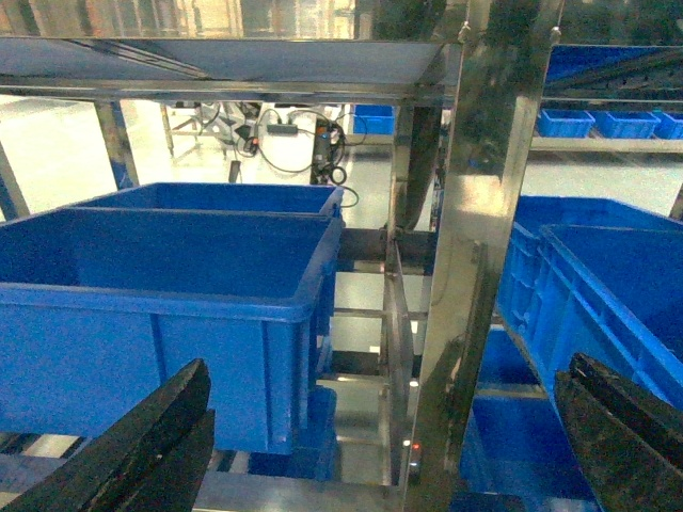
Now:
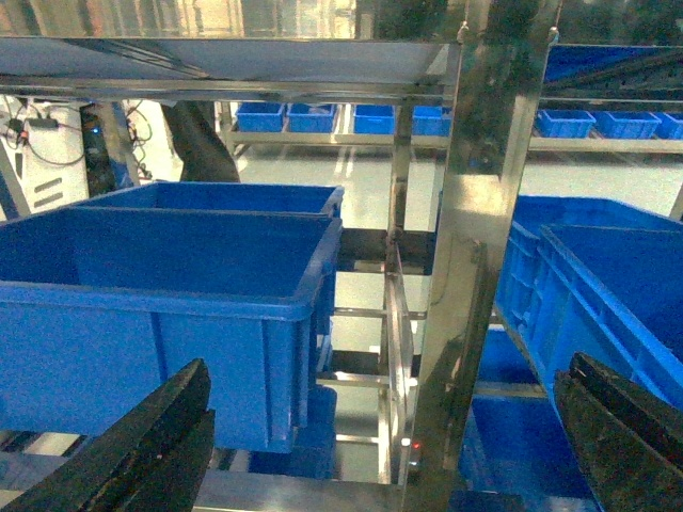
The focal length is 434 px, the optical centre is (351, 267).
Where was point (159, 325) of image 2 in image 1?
[159, 327]
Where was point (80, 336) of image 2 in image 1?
[79, 337]
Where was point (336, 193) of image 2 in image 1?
[336, 193]
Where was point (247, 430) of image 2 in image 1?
[246, 431]
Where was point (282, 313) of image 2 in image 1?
[282, 314]
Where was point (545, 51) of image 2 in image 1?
[547, 51]
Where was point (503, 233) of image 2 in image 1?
[504, 233]
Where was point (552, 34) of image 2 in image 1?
[554, 34]
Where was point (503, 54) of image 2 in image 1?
[504, 55]
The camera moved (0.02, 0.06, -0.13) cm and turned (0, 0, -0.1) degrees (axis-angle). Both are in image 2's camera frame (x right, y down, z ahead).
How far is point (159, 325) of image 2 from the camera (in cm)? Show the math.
In image 1: (159, 327)
Lens distortion: small
Without the rotation = (159, 327) rotated by (0, 0, 0.1) degrees = (159, 327)
Shift in y = 327 − 325 = 2 px, too small to triangulate
Estimated depth ≈ 37.1 cm
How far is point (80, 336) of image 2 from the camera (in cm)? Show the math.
In image 1: (79, 337)
Lens distortion: small
Without the rotation = (79, 337) rotated by (0, 0, 0.1) degrees = (79, 337)
Shift in x = 79 − 80 = -1 px, too small to triangulate
Estimated depth ≈ 37.9 cm
